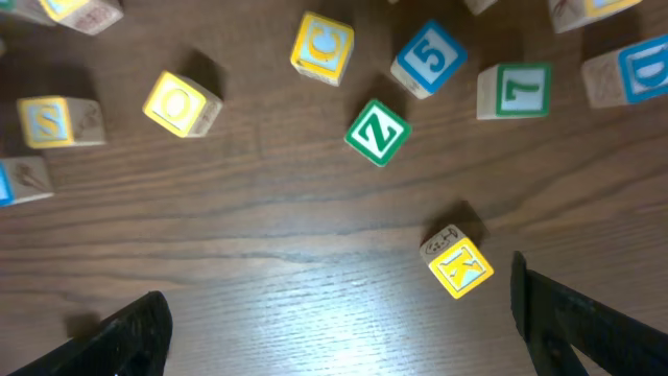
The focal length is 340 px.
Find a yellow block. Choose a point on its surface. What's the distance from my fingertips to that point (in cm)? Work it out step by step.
Where the fingertips would meet: pixel (329, 311), depth ≈ 9.5 cm
Yellow block: pixel (460, 267), depth ≈ 21.1 cm
Forward = object depth - fingertip depth = 21.1 - 9.5 = 11.6 cm
Right of the fingertips ≈ 8.2 cm
Down from the fingertips ≈ 1.6 cm
Straight-line distance = sqrt(forward^2 + right^2 + down^2) = sqrt(11.6^2 + 8.2^2 + 1.6^2) = 14.3 cm
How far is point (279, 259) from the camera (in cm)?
25.0
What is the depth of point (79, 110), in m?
0.220
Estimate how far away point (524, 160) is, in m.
0.230
